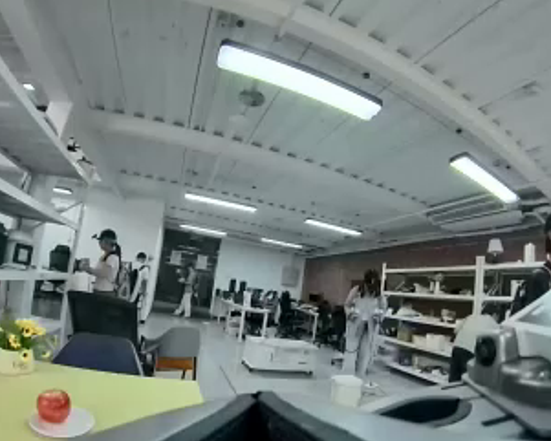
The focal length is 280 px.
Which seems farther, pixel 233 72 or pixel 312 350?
pixel 312 350

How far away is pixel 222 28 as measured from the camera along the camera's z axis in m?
1.822

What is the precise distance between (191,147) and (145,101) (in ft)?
2.431

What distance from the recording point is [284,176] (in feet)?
13.739

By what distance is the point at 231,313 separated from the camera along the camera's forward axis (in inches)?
197.20

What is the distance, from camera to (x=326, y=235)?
5463 mm

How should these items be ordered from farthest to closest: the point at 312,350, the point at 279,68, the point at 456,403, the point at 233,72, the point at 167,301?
the point at 167,301, the point at 312,350, the point at 233,72, the point at 279,68, the point at 456,403

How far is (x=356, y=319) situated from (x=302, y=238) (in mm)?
2585

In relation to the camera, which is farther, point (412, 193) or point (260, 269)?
point (260, 269)

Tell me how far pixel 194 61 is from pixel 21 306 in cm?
264.2

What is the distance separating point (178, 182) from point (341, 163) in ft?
9.754

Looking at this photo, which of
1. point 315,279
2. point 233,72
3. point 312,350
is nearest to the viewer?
point 233,72

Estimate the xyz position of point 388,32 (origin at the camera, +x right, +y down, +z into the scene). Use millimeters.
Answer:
(777, -1289, 1679)

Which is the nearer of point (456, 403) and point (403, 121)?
point (456, 403)

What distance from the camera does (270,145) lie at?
136.35 inches

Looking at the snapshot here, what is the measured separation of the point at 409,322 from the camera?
4.449m

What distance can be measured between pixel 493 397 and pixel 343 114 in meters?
2.848

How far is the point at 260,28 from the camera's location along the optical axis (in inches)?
70.63

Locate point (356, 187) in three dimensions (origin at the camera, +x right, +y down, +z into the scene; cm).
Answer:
(113.5, -47.5, 388.7)

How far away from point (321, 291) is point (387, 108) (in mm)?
4073

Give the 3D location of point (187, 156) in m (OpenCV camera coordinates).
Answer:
(-1.270, -0.961, 3.918)

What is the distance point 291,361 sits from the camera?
3591 millimetres

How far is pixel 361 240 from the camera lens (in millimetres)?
5448
